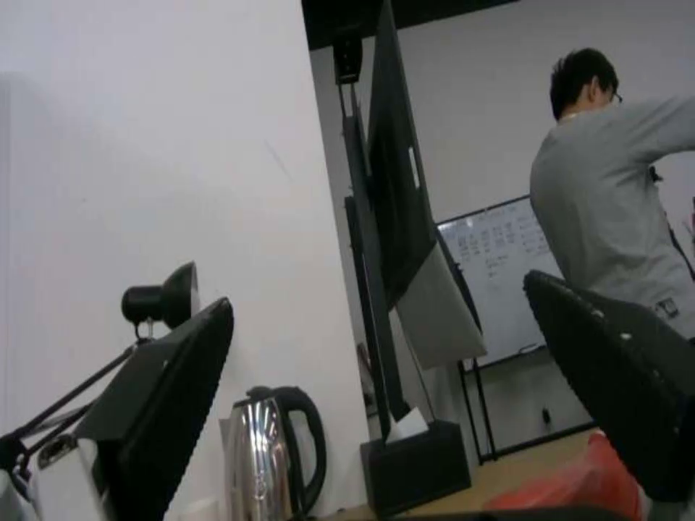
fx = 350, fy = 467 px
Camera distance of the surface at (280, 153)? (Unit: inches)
36.9 inches
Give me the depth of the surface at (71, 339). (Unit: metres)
0.864 metres
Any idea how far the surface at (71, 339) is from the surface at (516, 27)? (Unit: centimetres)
420.8 centimetres
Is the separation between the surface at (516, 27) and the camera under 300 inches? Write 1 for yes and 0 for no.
1
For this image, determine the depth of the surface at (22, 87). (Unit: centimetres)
98.9 centimetres
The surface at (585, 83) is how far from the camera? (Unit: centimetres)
127.3 centimetres
